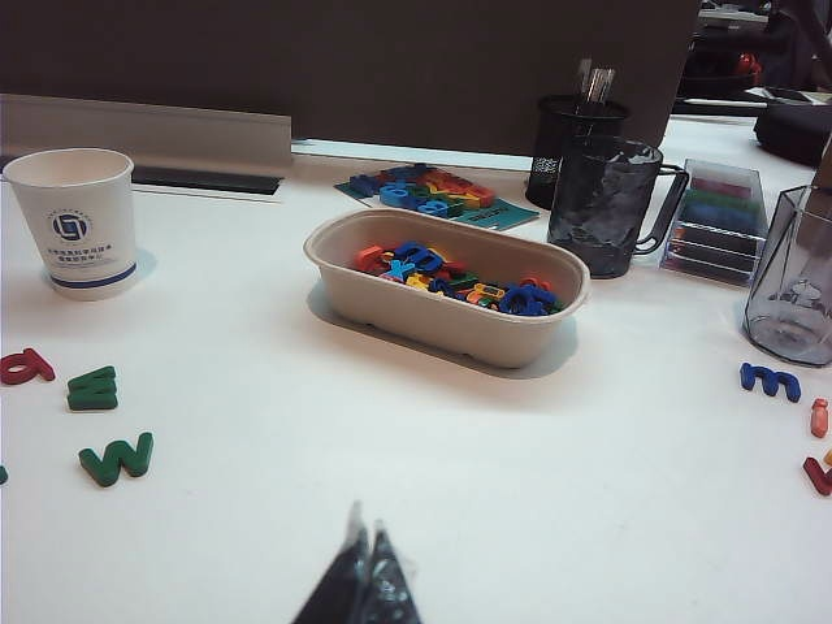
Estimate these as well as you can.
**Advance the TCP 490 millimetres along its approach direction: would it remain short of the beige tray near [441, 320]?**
nope

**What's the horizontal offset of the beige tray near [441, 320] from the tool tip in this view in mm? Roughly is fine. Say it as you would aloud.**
right fifteen millimetres

